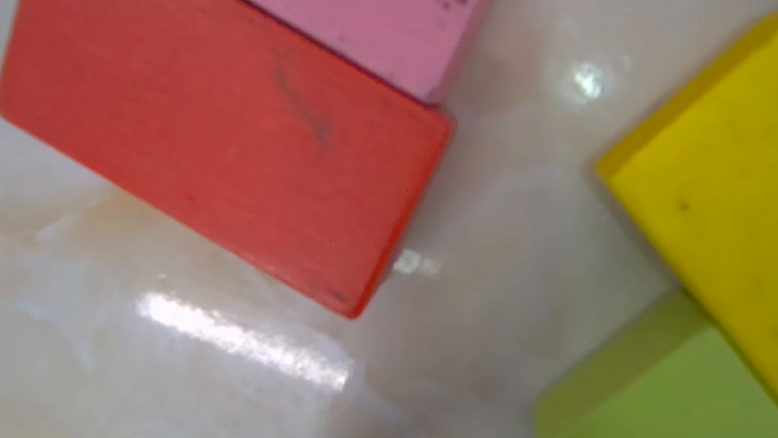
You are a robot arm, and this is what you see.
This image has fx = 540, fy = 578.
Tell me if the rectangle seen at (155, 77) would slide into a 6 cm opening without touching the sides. yes
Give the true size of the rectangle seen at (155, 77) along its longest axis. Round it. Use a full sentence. Tip to tip, the rectangle seen at (155, 77) measures about 6 cm.
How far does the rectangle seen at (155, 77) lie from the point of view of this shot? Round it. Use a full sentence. Judging by eye, the rectangle seen at (155, 77) is 7 cm from the camera.
